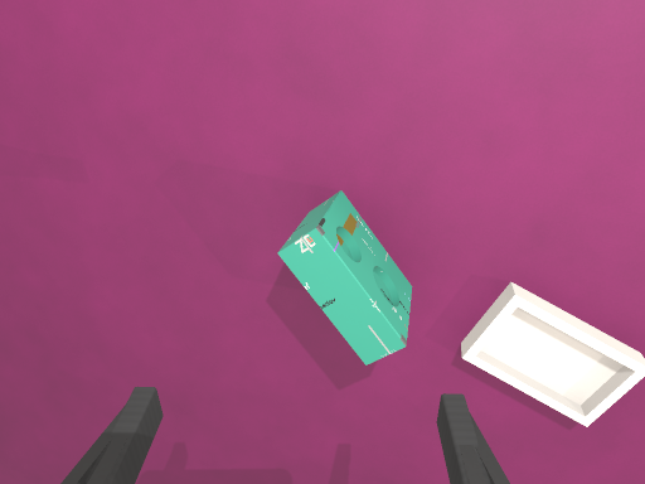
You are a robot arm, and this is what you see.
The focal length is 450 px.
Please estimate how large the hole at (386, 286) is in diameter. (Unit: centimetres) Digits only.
2
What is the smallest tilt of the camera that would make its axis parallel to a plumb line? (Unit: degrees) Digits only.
26
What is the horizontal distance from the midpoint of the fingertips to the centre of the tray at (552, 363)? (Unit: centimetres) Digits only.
11
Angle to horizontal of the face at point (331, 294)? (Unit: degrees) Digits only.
0
